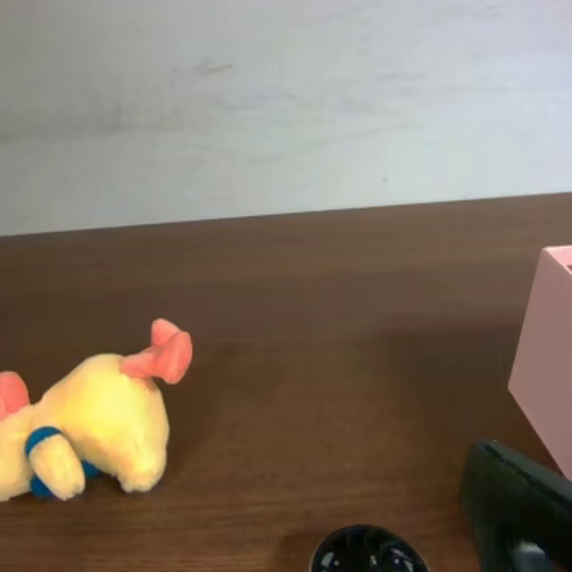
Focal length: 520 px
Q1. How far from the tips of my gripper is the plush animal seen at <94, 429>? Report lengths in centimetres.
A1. 20.5 cm

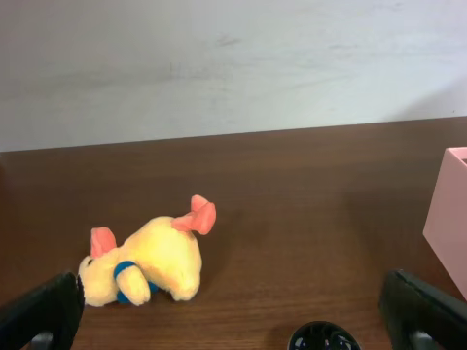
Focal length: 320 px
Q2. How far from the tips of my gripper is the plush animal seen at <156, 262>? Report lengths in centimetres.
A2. 20.5 cm

